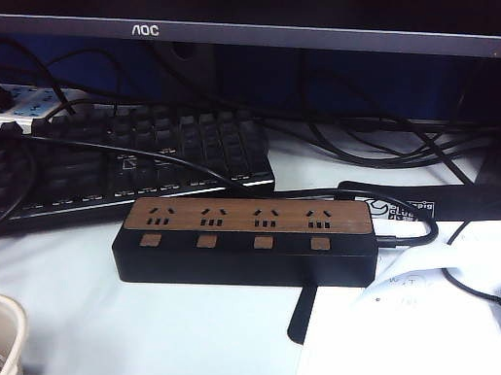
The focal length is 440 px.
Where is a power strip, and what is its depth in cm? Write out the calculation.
Position in the image: (246, 242)
Opposite edges: (116, 238), (377, 245)
Apparent size = sqrt((377 - 116)^2 + (245 - 238)^2) = 261 px
Real size ≈ 19.3 cm
Distance from the camera = focal length * real size / apparent size = 440 * 19.3 / 261 = 32.5 cm
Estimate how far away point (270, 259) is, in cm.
32.0
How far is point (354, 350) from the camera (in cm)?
28.8
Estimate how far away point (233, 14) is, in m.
0.36
